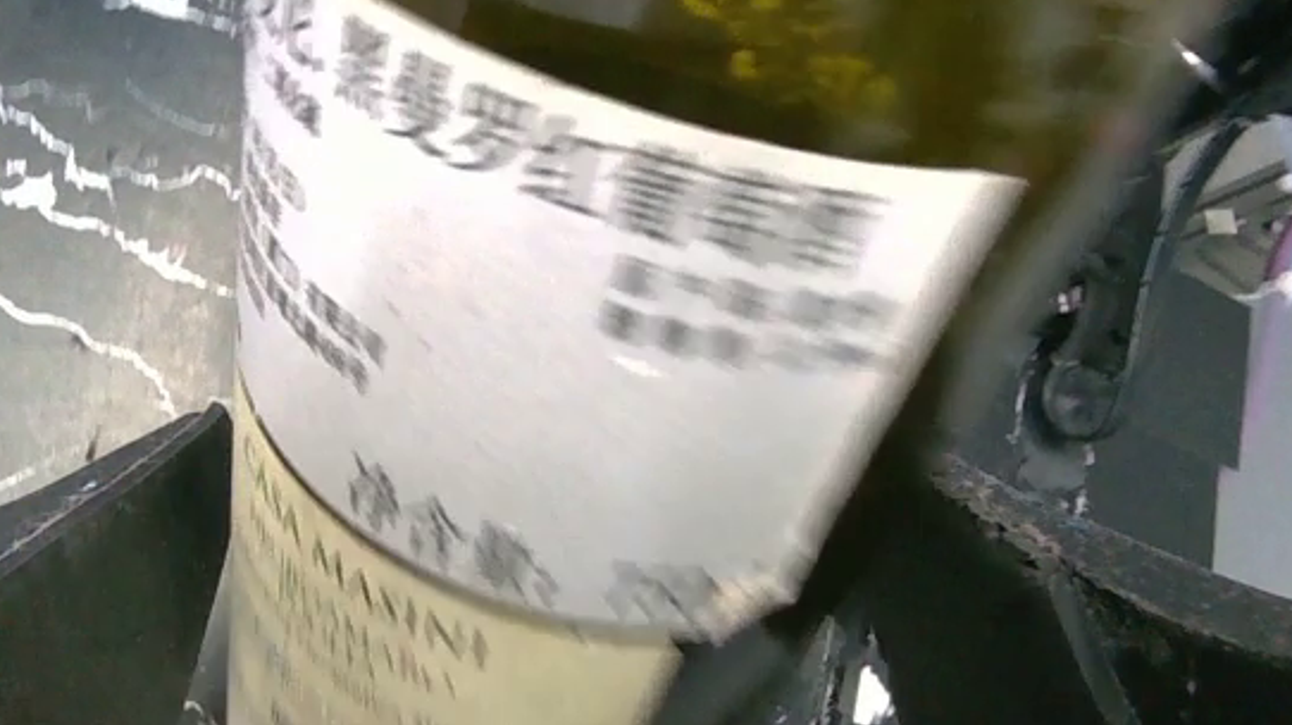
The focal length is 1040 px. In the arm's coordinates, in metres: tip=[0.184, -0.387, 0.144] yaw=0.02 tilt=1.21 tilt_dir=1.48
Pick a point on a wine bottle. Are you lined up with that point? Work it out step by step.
Wine bottle: pixel (721, 5)
Where the gripper would land, going straight down: (534, 442)
Offset right in the image ≈ -0.020 m (as if seen from straight overhead; perspective puts the point's pixel right of the landing spot)
Offset up in the image ≈ 0.002 m
Image right, in the arm's axes = (cos(yaw), sin(yaw)) = (cos(0.02), sin(0.02)) = (1.000, 0.020)
Image up, in the arm's axes = (-sin(yaw), cos(yaw)) = (-0.020, 1.000)
Move = offset right × image right + offset up × image up = -0.020 × (1.000, 0.020) + 0.002 × (-0.020, 1.000) = (-0.020, 0.002) m
New position = tip + move = (0.184, -0.387) + (-0.020, 0.002) = (0.164, -0.385) m
Length of the move = √((-0.020)² + 0.002²) = 0.02010 m
Lined up (within 0.02 m)? 0.02010 ≥ 0.02, so no
